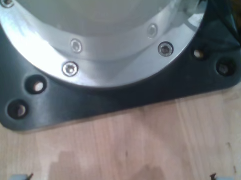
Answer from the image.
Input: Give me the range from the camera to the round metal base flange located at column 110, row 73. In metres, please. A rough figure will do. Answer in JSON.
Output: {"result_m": 0.17}
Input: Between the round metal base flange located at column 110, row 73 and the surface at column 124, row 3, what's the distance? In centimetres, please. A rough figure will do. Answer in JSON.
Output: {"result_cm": 6}
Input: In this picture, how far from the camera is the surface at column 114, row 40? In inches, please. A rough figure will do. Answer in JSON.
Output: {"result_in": 6}
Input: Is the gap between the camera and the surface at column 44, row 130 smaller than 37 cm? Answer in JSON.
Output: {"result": true}
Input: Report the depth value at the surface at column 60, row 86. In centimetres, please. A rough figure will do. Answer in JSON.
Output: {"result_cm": 18}
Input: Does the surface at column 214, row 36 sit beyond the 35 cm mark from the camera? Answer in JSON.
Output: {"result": false}
